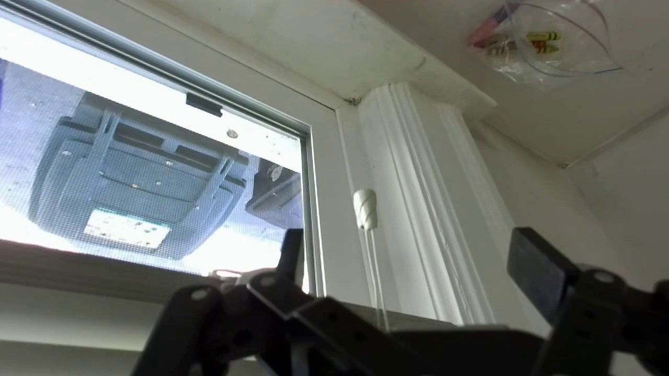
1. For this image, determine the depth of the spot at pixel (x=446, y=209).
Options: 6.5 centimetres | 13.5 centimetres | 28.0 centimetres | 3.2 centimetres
28.0 centimetres
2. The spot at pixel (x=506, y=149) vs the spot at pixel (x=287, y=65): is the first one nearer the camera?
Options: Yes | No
No
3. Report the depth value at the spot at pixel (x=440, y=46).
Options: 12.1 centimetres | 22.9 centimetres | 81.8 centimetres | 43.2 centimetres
43.2 centimetres
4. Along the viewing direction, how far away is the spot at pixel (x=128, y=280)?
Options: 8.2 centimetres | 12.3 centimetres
12.3 centimetres
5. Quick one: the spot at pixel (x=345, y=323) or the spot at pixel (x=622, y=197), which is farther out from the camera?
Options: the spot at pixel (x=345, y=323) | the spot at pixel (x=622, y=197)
the spot at pixel (x=622, y=197)
